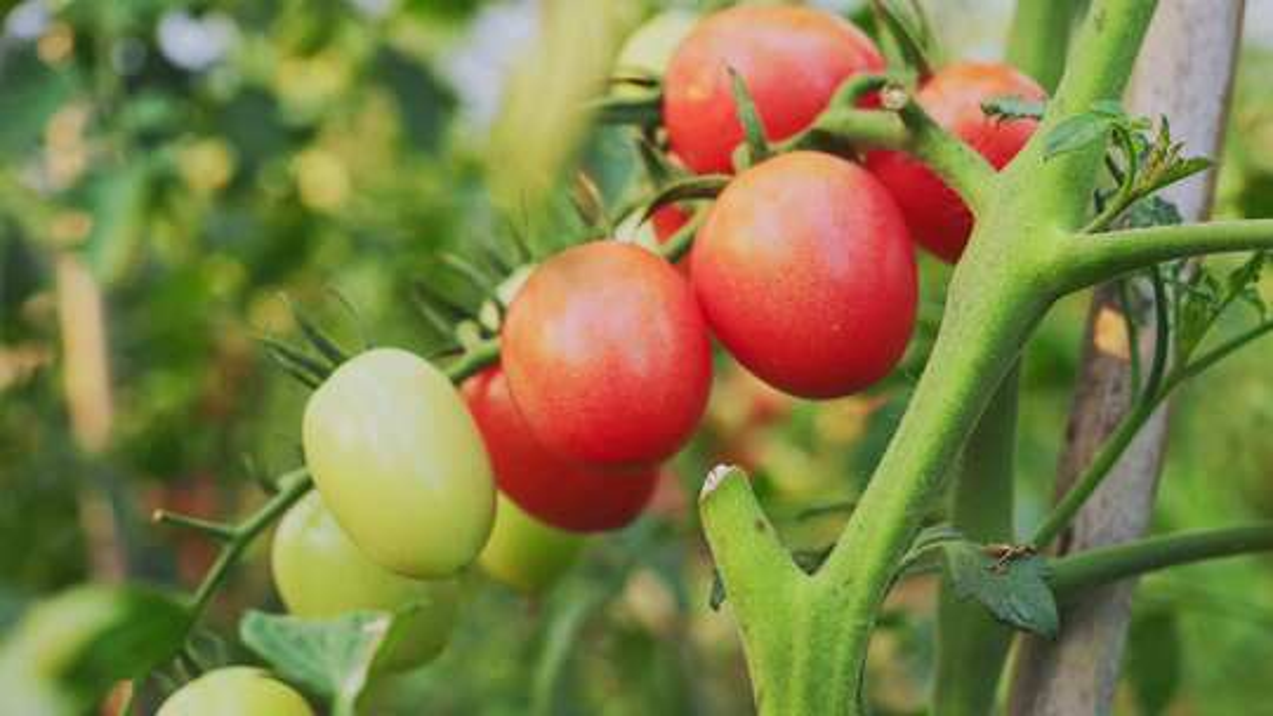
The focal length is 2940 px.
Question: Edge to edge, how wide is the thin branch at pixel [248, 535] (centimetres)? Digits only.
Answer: 0.5

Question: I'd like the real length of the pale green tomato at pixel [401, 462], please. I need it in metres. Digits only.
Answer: 0.048

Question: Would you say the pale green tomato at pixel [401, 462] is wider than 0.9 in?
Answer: Yes

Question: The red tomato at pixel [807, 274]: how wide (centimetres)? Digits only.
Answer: 4.4

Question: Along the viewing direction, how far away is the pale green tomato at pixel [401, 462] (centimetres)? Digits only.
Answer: 60.0

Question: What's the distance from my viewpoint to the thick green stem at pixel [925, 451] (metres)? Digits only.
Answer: 0.530

